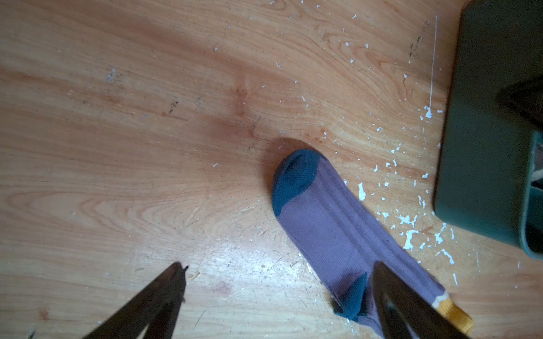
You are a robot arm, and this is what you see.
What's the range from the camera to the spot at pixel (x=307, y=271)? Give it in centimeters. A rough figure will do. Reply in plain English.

The spot at pixel (x=307, y=271) sits 21 cm from the camera.

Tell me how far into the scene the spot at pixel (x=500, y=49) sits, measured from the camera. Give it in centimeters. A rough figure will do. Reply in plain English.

The z-distance from the camera to the spot at pixel (x=500, y=49) is 21 cm.

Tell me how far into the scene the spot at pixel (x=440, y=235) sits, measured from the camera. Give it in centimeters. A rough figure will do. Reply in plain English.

The distance from the camera to the spot at pixel (x=440, y=235) is 26 cm.

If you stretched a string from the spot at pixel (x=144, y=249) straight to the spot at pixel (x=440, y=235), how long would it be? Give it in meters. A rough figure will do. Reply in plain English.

The 3D distance between the spot at pixel (x=144, y=249) and the spot at pixel (x=440, y=235) comes to 0.35 m.

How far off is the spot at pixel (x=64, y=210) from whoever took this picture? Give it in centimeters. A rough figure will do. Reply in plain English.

The camera is separated from the spot at pixel (x=64, y=210) by 15 cm.

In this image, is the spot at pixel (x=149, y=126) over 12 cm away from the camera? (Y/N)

Y.

